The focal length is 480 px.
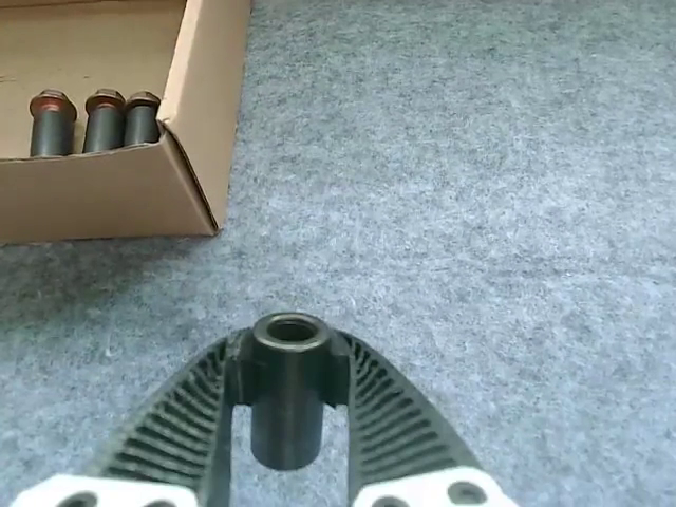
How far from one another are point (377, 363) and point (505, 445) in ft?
0.27

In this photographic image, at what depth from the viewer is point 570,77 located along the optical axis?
252 millimetres

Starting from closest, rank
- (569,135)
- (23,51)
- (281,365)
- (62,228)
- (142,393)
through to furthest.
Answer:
(281,365) < (142,393) < (62,228) < (569,135) < (23,51)

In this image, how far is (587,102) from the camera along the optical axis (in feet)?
0.79

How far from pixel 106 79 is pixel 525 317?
10.03 inches

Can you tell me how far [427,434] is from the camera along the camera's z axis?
8.8 centimetres

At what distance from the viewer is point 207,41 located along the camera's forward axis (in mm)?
197

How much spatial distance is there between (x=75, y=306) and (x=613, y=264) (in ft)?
0.72

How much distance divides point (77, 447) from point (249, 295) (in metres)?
0.08

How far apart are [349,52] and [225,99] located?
0.284 ft

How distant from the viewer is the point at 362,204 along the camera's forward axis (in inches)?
8.54

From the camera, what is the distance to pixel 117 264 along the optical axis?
0.21 metres

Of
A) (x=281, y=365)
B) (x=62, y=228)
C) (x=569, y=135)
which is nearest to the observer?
(x=281, y=365)

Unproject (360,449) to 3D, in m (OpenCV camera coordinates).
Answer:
(0.005, 0.036, 0.086)

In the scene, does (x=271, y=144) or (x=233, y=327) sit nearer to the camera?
(x=233, y=327)

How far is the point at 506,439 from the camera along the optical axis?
0.534 feet

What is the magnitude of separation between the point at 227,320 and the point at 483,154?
0.458 feet

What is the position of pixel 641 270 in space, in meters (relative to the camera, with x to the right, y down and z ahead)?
(0.124, 0.010, 0.192)

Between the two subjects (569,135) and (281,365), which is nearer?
(281,365)

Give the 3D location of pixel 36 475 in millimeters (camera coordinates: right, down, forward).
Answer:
(-101, 79, 164)

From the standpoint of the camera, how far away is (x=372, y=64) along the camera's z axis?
0.875 feet

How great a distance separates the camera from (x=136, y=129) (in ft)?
0.73

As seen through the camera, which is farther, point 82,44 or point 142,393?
point 82,44
